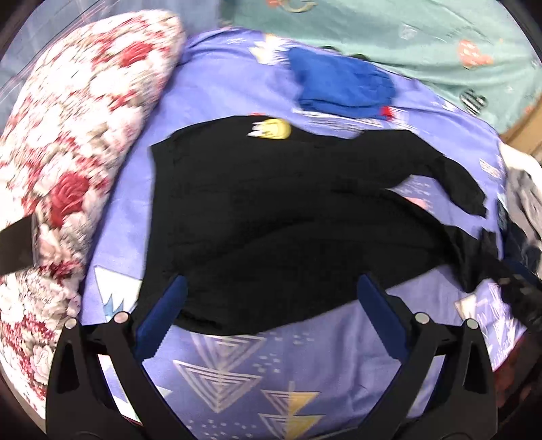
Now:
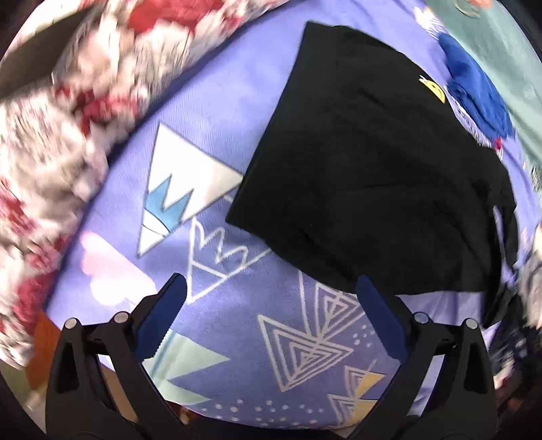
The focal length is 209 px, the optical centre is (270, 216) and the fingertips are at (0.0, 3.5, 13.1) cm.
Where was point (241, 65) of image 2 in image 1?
[122, 208]
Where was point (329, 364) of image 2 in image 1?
[245, 389]
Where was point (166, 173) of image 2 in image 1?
[109, 293]
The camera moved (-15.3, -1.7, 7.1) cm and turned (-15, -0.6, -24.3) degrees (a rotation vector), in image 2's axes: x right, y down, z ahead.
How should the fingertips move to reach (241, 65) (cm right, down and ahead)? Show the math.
Match in image 1: (122, 208)
Lens distortion: too large to triangulate
Estimated depth ~ 16.3 cm
Right of the camera ~ -2.9 cm
Down from the camera ~ -14.8 cm
From the fingertips = (right, down, depth) - fingertips = (-2.9, -14.8, 16.3) - (0.0, 3.5, 13.1) = (-2.9, -18.3, 3.2) cm
Between the fingers? no
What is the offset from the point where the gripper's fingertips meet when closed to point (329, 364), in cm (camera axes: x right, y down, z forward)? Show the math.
Match in image 1: (245, 389)
Lens distortion: too large to triangulate
Estimated depth ~ 15.0 cm
Right of the camera ~ 5.4 cm
Down from the camera ~ 13.5 cm
From the fingertips = (right, down, depth) - fingertips = (5.4, 13.5, 15.0) - (0.0, 3.5, 13.1) = (5.4, 10.0, 1.9) cm
Between the fingers? no
